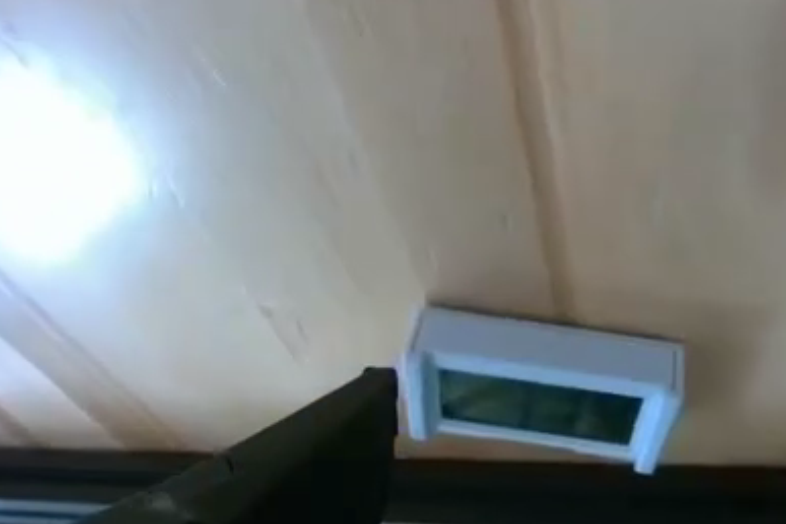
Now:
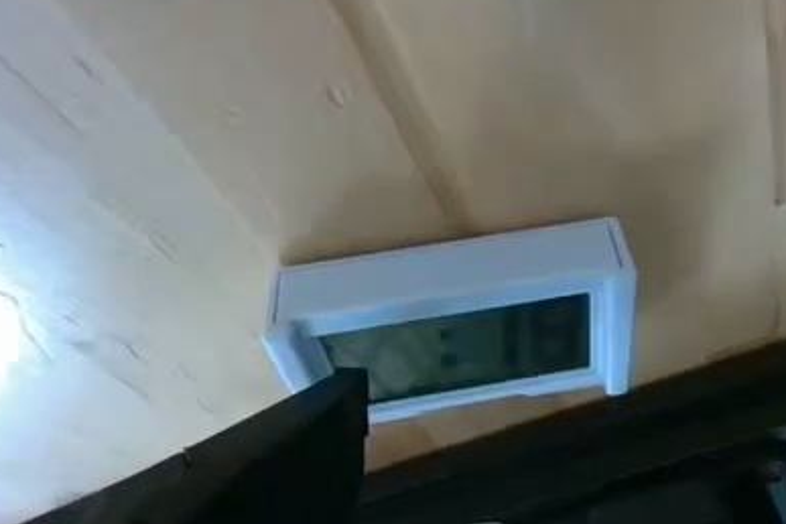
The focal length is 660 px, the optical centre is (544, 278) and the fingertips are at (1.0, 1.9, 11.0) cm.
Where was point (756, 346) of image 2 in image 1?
[768, 465]
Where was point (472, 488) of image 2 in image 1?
[509, 501]
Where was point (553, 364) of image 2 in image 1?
[601, 435]
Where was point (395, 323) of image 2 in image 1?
[497, 376]
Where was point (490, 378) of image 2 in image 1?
[550, 430]
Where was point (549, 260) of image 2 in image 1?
[622, 366]
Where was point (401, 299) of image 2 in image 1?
[507, 361]
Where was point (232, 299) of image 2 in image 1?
[380, 317]
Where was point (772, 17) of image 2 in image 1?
out of view
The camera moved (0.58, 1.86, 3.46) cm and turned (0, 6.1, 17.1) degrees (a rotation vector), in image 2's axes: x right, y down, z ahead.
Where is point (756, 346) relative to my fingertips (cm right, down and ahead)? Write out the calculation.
In image 1: (768, 465)
Lens distortion: small
Corrected for the turn = (768, 465) rotated by (0, -6.1, -17.1) degrees = (736, 397)
Parallax in y = 397 - 346 = 51 px
Pixels from centre = 397 - 278 = 119 px
Depth = (focal length × move down - pixels from centre × move ahead) / parallax = (660 × 1.86 - 119 × 3.46) / 51 = (1227.6 - 411.74) / 51 = 815.86 / 51 = 16.0 cm
Right of the camera = (x - centre x) × depth / focal length = (756 - 544) × 16.0 / 660 = 5.1 cm
Down from the camera = (y - centre y) × depth / focal length = (346 - 278) × 16.0 / 660 = 1.6 cm
Offset = (right, down, depth) - fingertips = (5.1, 1.6, 16.0) - (1.0, 1.9, 11.0) = (4.1, -0.3, 5.0) cm
Would closing now pinch that exact spot? no
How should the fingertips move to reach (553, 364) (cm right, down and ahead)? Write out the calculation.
In image 1: (601, 435)
Lens distortion: small
Corrected for the turn = (601, 435) rotated by (0, -6.1, -17.1) degrees = (575, 421)
Parallax in y = 421 - 364 = 57 px
Pixels from centre = 421 - 278 = 143 px
Depth = (focal length × move down - pixels from centre × move ahead) / parallax = (660 × 1.86 - 143 × 3.46) / 57 = (1227.6 - 494.78) / 57 = 732.82 / 57 = 12.9 cm
Right of the camera = (x - centre x) × depth / focal length = (553 - 544) × 12.9 / 660 = 0.2 cm
Down from the camera = (y - centre y) × depth / focal length = (364 - 278) × 12.9 / 660 = 1.7 cm
Offset = (right, down, depth) - fingertips = (0.2, 1.7, 12.9) - (1.0, 1.9, 11.0) = (-0.8, -0.2, 1.9) cm
Would closing now pinch that exact spot? no
